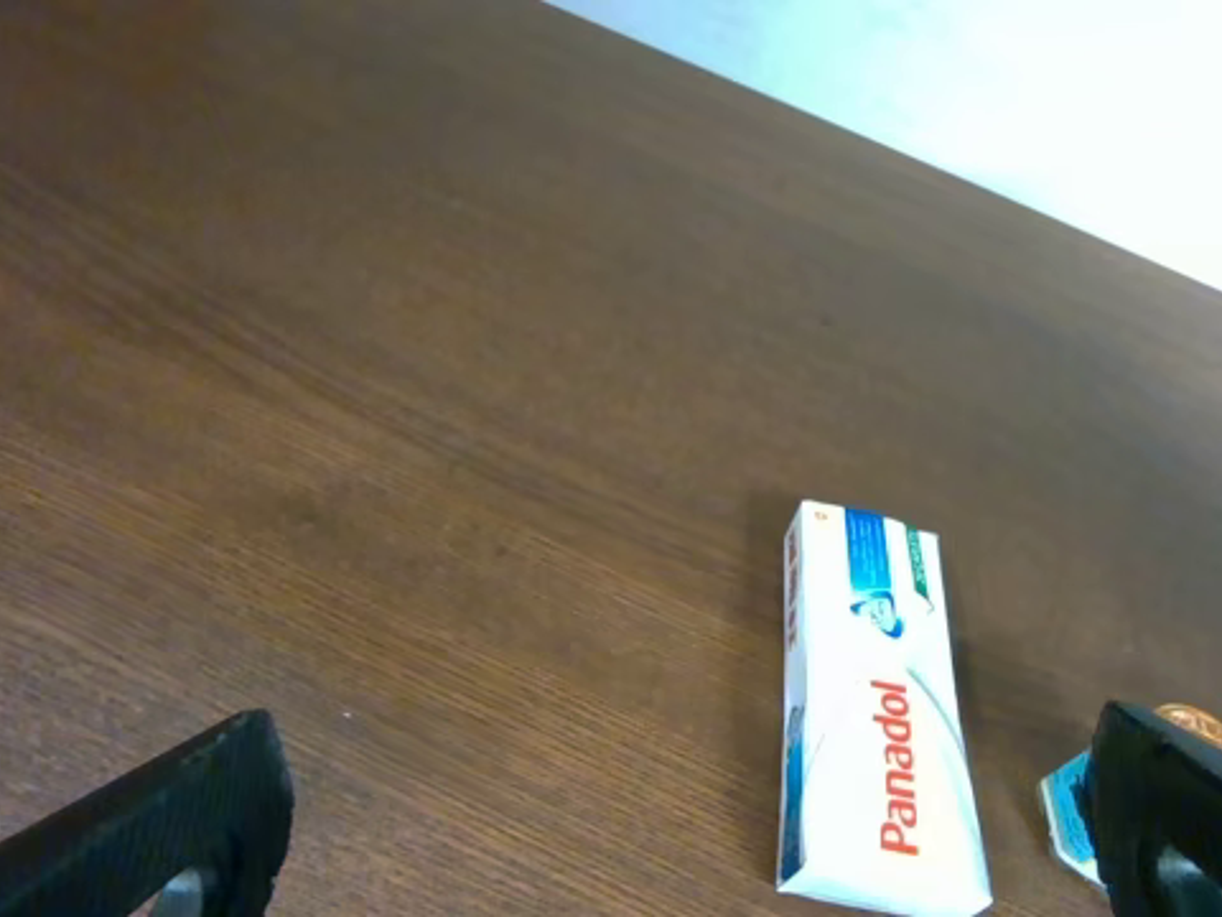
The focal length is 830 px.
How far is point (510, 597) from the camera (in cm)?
25.7
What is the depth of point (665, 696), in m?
0.250
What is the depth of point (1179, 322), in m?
0.518
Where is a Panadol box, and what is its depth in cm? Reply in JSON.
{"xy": [882, 852], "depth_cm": 20.6}
